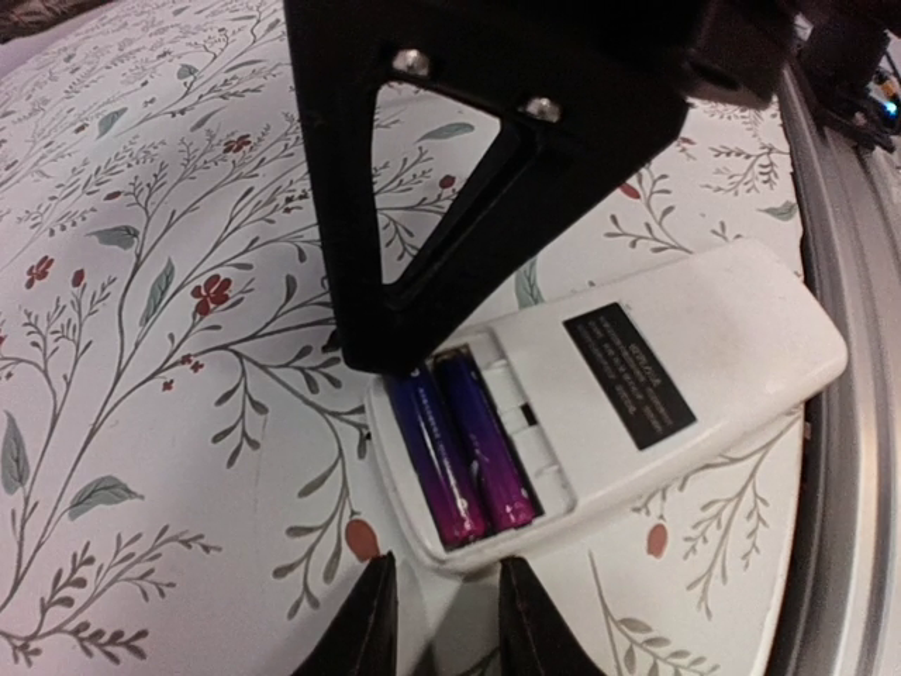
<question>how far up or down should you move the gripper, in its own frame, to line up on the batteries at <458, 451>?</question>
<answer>up by 2.1 cm</answer>
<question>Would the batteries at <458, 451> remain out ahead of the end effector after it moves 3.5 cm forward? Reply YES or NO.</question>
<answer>NO</answer>
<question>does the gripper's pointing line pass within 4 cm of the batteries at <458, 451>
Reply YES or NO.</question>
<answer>YES</answer>
